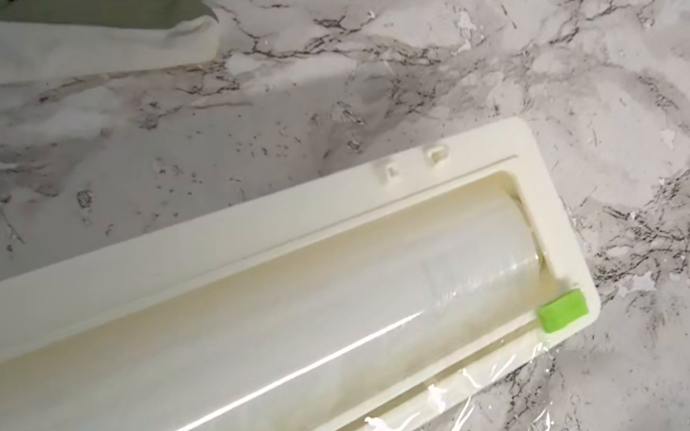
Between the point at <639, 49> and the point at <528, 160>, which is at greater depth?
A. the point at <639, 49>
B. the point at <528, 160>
A. the point at <639, 49>
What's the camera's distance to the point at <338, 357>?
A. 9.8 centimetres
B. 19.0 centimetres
B. 19.0 centimetres
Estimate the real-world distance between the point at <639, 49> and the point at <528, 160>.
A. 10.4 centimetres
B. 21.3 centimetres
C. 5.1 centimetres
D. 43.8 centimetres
B. 21.3 centimetres
